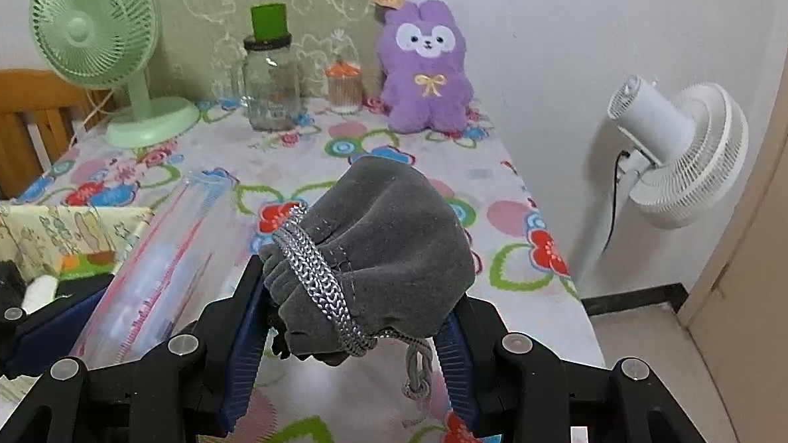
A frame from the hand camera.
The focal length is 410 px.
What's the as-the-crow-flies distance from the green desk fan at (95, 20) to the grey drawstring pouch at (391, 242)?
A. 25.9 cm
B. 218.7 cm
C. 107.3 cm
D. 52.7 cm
D.
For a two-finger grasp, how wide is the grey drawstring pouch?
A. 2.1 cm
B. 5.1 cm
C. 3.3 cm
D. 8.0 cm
B.
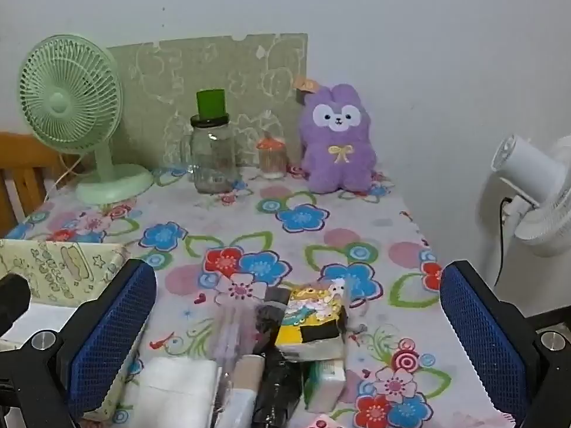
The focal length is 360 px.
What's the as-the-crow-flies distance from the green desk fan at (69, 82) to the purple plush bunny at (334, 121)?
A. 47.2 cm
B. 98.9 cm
A.
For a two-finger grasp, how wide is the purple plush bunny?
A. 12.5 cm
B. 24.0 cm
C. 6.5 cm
A.
